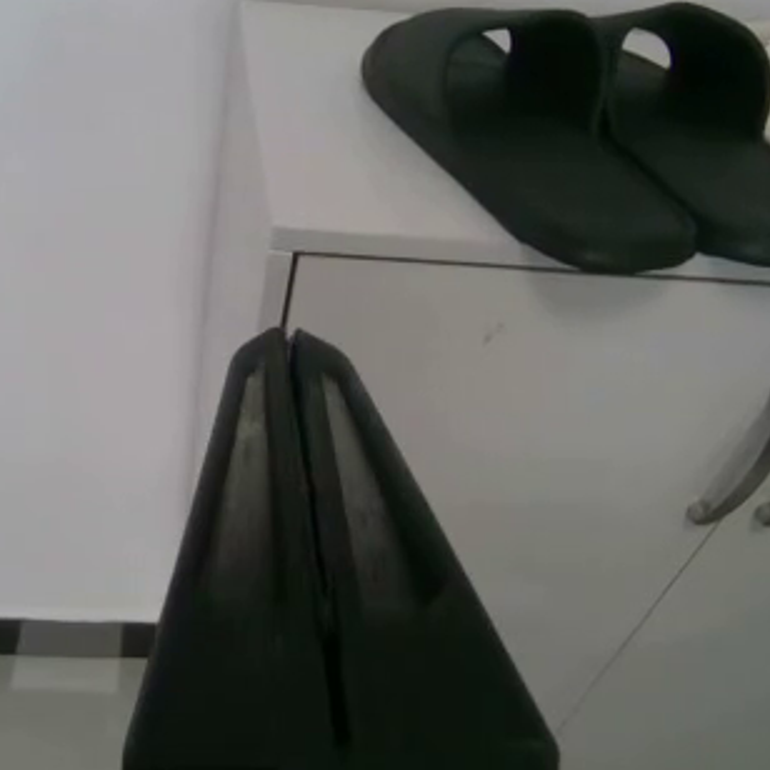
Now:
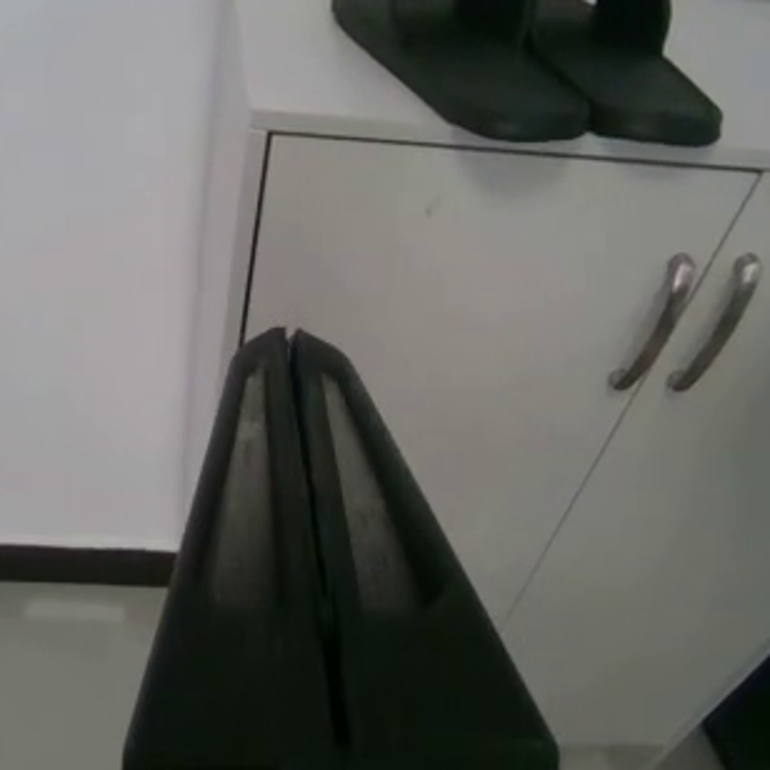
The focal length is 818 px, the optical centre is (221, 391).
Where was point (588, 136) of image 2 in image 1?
[693, 259]
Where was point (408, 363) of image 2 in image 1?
[453, 500]
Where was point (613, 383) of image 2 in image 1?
[694, 517]
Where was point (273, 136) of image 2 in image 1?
[300, 256]
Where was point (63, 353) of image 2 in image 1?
[52, 426]
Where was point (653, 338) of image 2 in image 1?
[753, 470]
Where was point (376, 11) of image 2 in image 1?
[425, 95]
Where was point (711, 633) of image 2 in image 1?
out of view
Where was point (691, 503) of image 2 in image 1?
[768, 632]
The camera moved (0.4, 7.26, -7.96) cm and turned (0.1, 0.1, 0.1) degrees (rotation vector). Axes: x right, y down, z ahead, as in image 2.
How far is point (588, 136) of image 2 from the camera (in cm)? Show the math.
Same point in image 1: (693, 259)
Lens distortion: small
Without the rotation = (693, 259) rotated by (-0.1, -0.1, -0.1) degrees = (691, 260)
Disparity in y = 260 − 136 = 124 px
Pixels from centre = 260 − 391 = -131 px
Depth = (focal length × move down − pixels from centre × move ahead) ÷ disparity = (818 × 7.26 − (-131) × (-7.96)) ÷ 124 = (5938.68 − 1042.76) ÷ 124 = 4895.92 ÷ 124 = 39.5 cm
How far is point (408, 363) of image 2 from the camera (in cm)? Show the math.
Same point in image 1: (453, 500)
Lens distortion: small
Without the rotation = (453, 500) rotated by (-0.1, -0.1, -0.1) degrees = (452, 501)
Disparity in y = 501 − 363 = 138 px
Pixels from centre = 501 − 391 = 110 px
Depth = (focal length × move down − pixels from centre × move ahead) ÷ disparity = (818 × 7.26 − 110 × (-7.96)) ÷ 138 = (5938.68 − (-875.6)) ÷ 138 = 6814.28 ÷ 138 = 49.4 cm
